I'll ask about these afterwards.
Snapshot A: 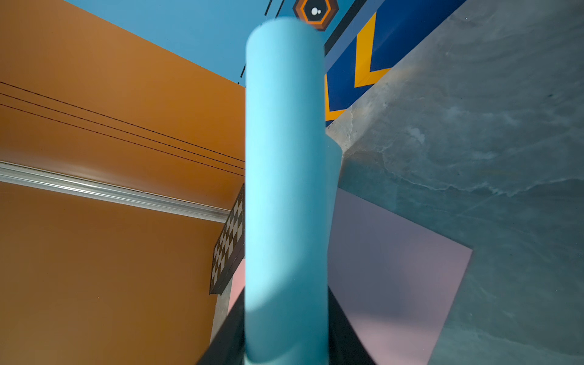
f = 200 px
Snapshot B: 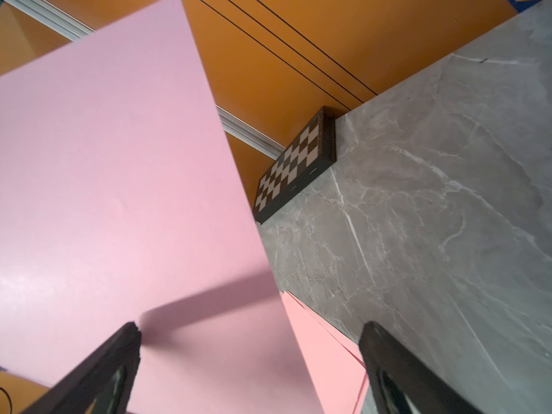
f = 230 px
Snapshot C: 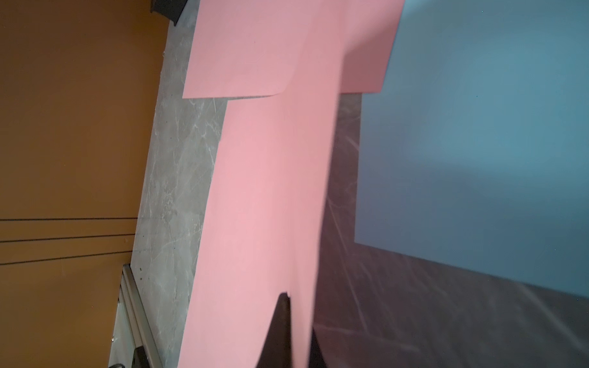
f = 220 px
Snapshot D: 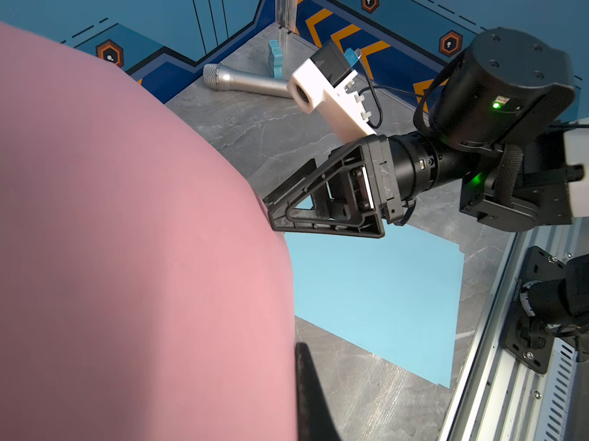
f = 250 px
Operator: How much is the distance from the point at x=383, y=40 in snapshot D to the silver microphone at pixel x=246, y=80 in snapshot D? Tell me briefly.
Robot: roughly 34.4 cm
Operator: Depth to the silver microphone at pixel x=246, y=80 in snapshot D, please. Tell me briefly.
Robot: Looks like 51.9 cm.
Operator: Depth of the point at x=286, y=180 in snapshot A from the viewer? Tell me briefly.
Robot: It's about 6.3 cm away.
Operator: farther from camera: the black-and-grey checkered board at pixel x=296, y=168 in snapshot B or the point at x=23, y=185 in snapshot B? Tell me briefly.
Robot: The black-and-grey checkered board at pixel x=296, y=168 in snapshot B is the more distant one.
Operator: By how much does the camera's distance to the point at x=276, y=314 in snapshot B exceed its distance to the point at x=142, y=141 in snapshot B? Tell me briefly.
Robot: by 2.3 cm
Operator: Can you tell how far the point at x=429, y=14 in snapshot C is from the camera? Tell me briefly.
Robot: It's 9.4 cm away.
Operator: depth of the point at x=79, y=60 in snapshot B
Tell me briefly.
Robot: Depth: 7.0 cm.
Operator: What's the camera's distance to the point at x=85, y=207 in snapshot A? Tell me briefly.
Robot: The depth is 65.7 cm.
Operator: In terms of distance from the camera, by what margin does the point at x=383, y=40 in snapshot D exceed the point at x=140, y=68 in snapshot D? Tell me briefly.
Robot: 12.5 cm behind.
